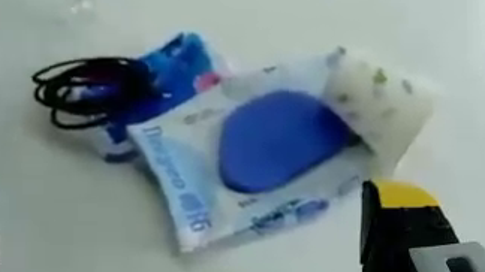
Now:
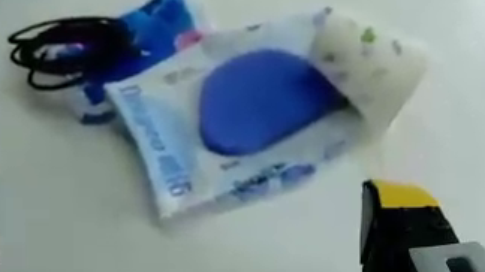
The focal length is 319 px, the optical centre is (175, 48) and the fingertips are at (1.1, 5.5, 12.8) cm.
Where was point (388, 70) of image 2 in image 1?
[398, 110]
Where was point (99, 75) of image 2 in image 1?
[122, 116]
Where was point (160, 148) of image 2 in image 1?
[181, 186]
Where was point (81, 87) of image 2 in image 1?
[104, 127]
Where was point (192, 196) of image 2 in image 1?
[212, 231]
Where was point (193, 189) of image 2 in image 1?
[213, 224]
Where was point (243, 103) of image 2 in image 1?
[260, 143]
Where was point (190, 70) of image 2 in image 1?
[210, 112]
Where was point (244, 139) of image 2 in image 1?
[261, 177]
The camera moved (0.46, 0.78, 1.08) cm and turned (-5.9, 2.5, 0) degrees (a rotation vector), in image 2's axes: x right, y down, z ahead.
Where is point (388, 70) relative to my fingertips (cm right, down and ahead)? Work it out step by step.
Same point in image 1: (398, 110)
Lens distortion: too large to triangulate
Depth ≈ 16.1 cm
Right of the camera ≈ 12.9 cm
Down from the camera ≈ 1.4 cm
Offset = (right, down, depth) − fingertips = (12.9, 1.4, 16.1) − (1.1, 5.5, 12.8) = (11.8, -4.1, 3.3) cm
Would the fingertips close on that exact spot? no
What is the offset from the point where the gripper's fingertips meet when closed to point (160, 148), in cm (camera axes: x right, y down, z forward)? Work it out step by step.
Same point in image 1: (181, 186)
Lens distortion: small
Without the rotation = (181, 186) rotated by (5.9, -2.5, 0) degrees = (167, 149)
Parallax in x = 167 − 160 = 7 px, too small to triangulate
Depth ≈ 18.9 cm
Right of the camera ≈ -0.9 cm
Down from the camera ≈ 6.2 cm
Offset = (right, down, depth) − fingertips = (-0.9, 6.2, 18.9) − (1.1, 5.5, 12.8) = (-2.0, 0.7, 6.1) cm
Would the fingertips close on that exact spot? no
